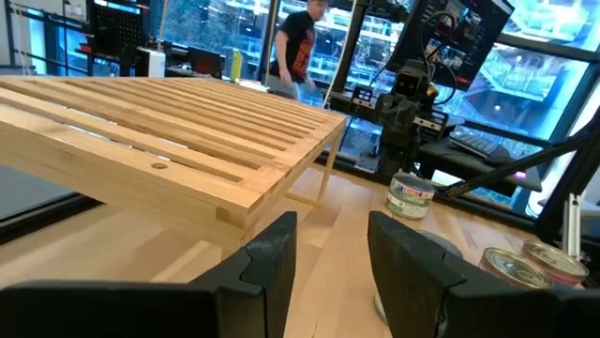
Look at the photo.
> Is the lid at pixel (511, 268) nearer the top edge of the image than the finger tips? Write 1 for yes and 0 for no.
0.
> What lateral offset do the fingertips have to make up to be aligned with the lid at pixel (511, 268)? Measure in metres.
Around 0.276m to the right.
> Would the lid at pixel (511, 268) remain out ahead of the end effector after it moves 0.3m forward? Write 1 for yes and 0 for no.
0
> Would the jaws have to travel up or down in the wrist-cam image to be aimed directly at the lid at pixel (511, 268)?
The gripper should go down.
